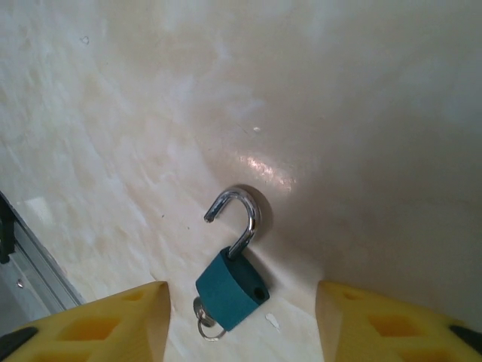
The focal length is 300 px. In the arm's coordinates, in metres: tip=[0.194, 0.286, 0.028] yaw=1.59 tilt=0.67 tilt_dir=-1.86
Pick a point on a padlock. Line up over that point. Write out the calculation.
Padlock: at (232, 285)
Going straight down, the gripper lands at: (273, 271)
Gap right in the picture: about -0.010 m
Gap up in the picture: about -0.004 m
Picture right, in the arm's axes = (cos(yaw), sin(yaw)) = (cos(1.59), sin(1.59)) = (-0.019, 1.000)
Picture up, in the arm's axes = (-sin(yaw), cos(yaw)) = (-1.000, -0.019)
Move = gap right * picture right + gap up * picture up = -0.010 * (-0.019, 1.000) + (-0.004) * (-1.000, -0.019) = (0.004, -0.010) m
Goal = tip + move = (0.194, 0.286) + (0.004, -0.010) = (0.198, 0.276) m
Distance to move = sqrt(0.004^2 + (-0.010)^2) = 0.011 m
Lined up before moving (within 0.02 m)? 0.011 < 0.02, so yes
